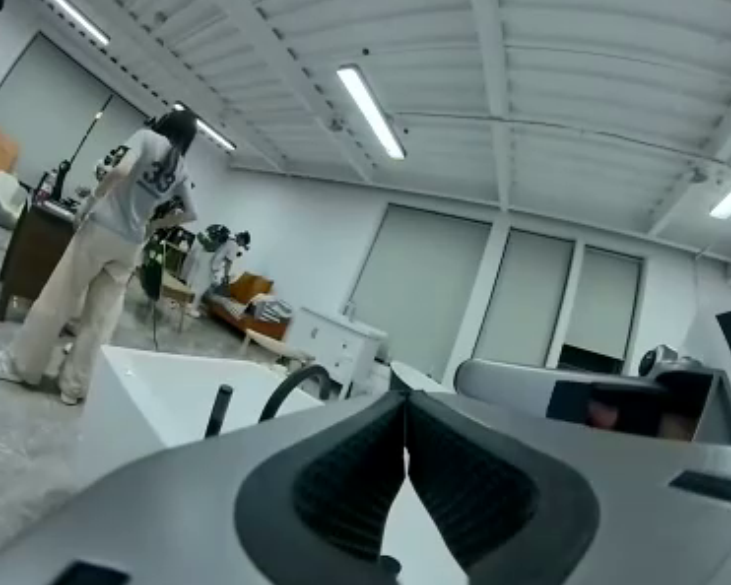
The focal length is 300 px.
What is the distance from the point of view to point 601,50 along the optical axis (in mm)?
1111

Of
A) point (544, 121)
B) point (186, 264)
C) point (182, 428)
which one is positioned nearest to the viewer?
point (182, 428)

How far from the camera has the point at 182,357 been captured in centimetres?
107.8

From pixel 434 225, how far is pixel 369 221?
0.97 metres

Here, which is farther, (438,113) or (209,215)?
(209,215)

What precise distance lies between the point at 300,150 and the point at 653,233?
195.08 inches

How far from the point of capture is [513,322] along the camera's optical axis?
3150 millimetres

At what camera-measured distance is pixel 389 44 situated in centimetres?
183.3

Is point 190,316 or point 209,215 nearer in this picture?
point 190,316

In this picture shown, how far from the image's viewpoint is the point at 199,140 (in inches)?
184.64

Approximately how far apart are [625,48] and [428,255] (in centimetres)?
302.5

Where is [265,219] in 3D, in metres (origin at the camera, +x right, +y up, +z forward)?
(-1.790, 1.250, 5.066)

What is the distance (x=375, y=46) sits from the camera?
1.90 metres

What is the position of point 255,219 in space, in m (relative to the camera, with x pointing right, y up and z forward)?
(-2.008, 1.273, 5.157)

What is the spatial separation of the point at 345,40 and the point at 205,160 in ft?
15.02

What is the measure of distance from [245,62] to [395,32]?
1.94 metres

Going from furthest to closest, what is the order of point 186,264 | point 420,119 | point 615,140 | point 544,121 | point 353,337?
1. point 186,264
2. point 353,337
3. point 420,119
4. point 544,121
5. point 615,140

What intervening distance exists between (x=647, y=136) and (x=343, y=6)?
8.451ft

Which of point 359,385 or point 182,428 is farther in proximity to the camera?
point 359,385

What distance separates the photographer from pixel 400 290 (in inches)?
151.77

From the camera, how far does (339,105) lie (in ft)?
9.45

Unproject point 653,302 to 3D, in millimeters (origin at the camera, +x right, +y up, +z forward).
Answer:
(3077, -218, 2388)

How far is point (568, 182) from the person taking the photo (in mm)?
2522
